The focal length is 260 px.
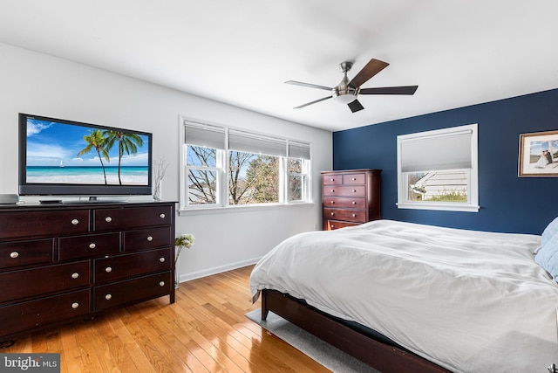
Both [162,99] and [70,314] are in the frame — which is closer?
[70,314]

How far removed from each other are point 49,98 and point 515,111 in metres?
5.47

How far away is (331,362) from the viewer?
5.86 ft

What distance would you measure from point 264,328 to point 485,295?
5.33 ft

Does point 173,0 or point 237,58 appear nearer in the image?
point 173,0

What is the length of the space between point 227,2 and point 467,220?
4227 mm

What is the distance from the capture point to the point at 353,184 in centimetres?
461

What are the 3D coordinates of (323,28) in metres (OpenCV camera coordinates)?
(0.34, -1.23, 2.02)

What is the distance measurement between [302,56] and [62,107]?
2.37m

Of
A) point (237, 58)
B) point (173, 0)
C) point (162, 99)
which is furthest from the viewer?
point (162, 99)

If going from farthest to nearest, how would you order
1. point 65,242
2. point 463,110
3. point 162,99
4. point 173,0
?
point 463,110 → point 162,99 → point 65,242 → point 173,0

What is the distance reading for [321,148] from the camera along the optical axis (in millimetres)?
5430

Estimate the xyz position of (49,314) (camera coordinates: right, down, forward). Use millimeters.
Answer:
(-1776, 984, 2006)

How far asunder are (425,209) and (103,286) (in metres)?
4.50

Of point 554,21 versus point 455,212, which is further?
point 455,212

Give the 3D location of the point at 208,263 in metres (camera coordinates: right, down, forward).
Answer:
(-0.98, 1.07, 3.61)

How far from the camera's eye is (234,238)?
391 centimetres

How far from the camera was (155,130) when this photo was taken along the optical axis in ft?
10.3

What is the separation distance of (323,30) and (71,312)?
9.94 ft

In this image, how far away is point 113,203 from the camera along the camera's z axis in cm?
237

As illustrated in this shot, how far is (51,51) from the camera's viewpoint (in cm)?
238

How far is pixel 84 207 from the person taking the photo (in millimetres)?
2178

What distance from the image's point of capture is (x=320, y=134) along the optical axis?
5.41m
